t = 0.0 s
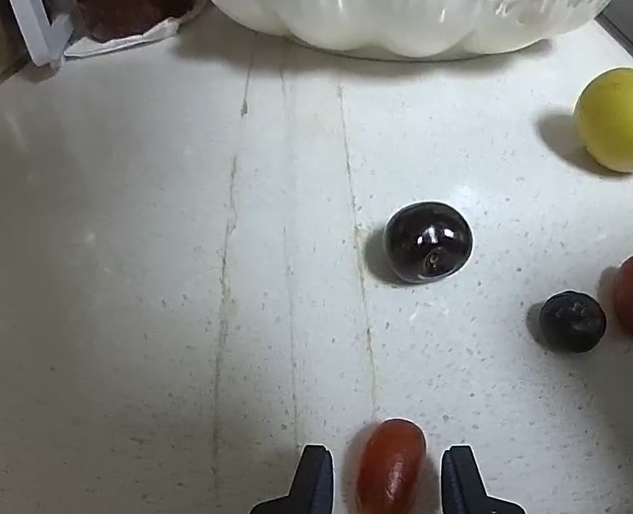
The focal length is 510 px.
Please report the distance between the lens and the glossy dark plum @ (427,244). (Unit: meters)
Around 0.156 metres
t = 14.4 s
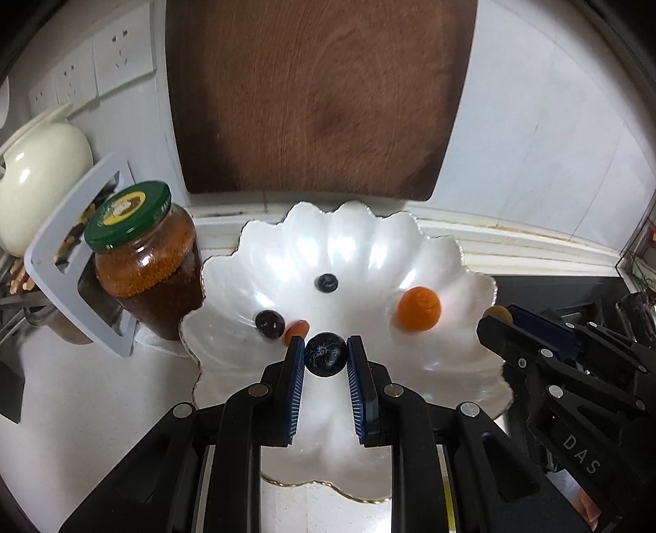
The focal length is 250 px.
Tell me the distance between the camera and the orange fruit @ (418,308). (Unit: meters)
Around 0.231 metres
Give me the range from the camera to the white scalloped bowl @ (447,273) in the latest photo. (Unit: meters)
Around 0.259 metres
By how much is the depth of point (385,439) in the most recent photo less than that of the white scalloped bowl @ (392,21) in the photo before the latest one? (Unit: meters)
0.149 metres
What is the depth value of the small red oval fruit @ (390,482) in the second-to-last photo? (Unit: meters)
Around 0.117 metres
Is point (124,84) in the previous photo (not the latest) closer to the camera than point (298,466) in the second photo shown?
Nope
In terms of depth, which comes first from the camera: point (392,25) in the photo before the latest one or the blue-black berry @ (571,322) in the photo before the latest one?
The blue-black berry @ (571,322) in the photo before the latest one
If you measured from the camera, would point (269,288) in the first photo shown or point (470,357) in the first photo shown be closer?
Point (470,357) in the first photo shown
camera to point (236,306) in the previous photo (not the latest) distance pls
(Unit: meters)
Around 0.171 metres
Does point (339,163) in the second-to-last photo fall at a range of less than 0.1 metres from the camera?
Nope
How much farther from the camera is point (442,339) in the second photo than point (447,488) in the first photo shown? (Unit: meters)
0.138 metres
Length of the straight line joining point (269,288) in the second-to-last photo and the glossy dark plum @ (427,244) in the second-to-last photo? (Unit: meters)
Around 0.056 metres
